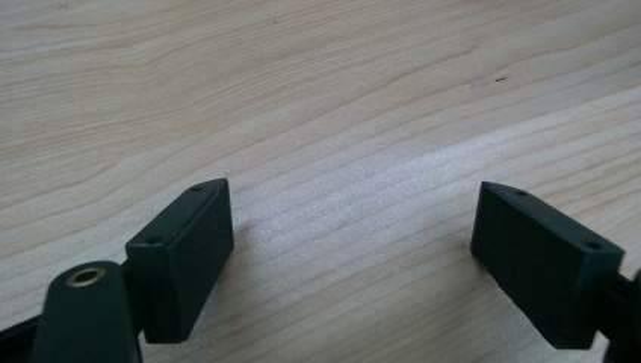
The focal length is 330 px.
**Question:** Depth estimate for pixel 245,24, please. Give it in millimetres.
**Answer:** It's roughly 156 millimetres from the lens.

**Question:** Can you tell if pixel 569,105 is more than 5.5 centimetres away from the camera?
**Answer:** Yes.

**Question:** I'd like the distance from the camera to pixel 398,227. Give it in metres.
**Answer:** 0.108 metres or so.

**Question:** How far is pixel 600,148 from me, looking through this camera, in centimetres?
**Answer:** Maybe 12.2 centimetres.

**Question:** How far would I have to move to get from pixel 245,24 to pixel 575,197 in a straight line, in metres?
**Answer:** I get 0.154 metres.

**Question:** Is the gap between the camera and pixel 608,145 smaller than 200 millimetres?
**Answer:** Yes.

